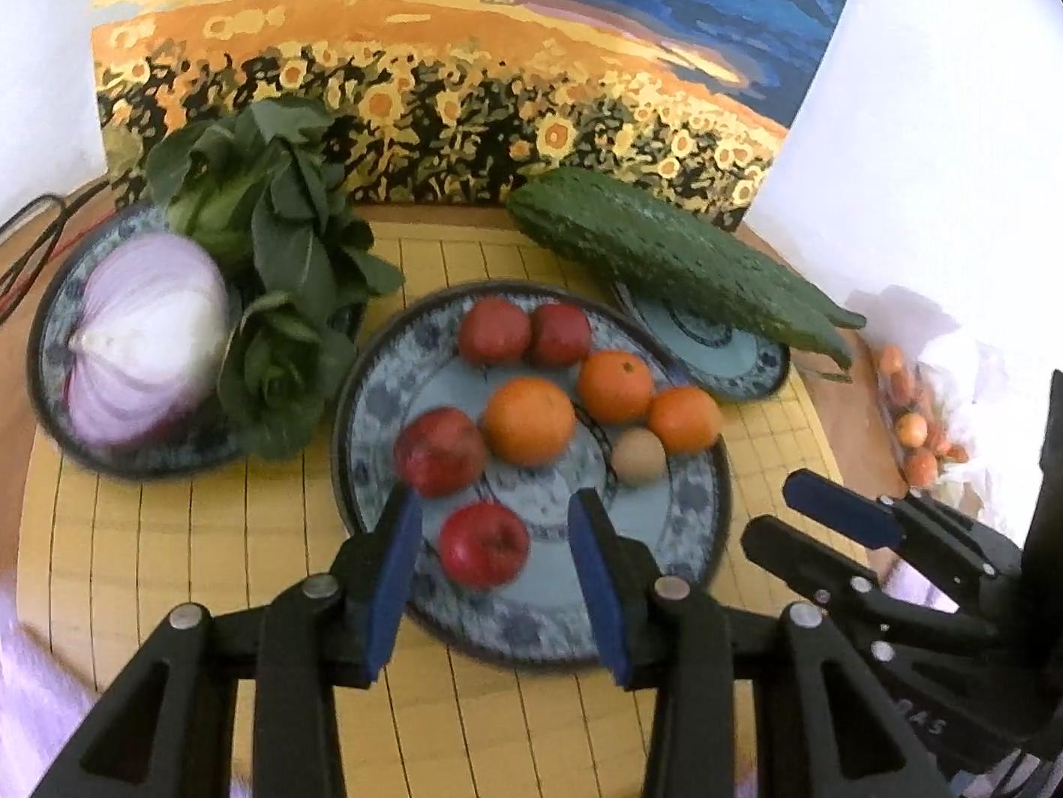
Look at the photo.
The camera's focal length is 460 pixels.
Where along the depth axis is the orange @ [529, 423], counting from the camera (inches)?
approx. 6.6 in

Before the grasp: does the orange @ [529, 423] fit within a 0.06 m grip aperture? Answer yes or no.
yes

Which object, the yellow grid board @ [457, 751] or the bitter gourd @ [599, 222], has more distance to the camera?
the bitter gourd

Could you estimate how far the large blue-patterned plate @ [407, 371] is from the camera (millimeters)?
approx. 192 mm

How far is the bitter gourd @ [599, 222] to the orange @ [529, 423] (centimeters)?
approx. 11.3 cm

